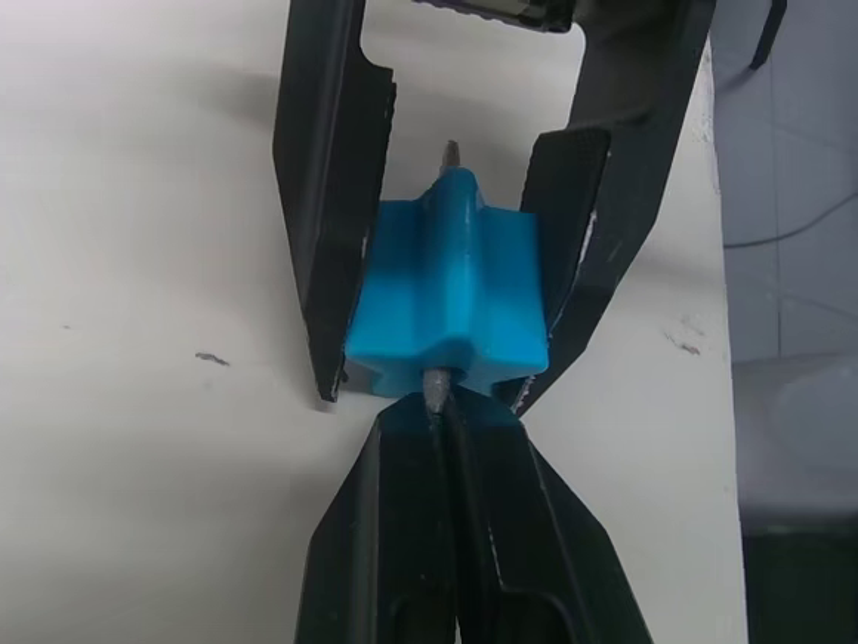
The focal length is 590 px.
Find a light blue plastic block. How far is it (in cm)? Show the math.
Pixel: (451, 289)
Edge pixels: (441, 175), (447, 366)
Apparent span = sqrt((447 - 441)^2 + (366 - 175)^2) = 191 px
Real span: about 3.1 cm
Distance = focal length * real span / apparent span = 590 * 3.1 / 191 = 9.6 cm
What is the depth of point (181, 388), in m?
0.11
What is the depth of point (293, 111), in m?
0.09
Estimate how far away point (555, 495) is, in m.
0.07
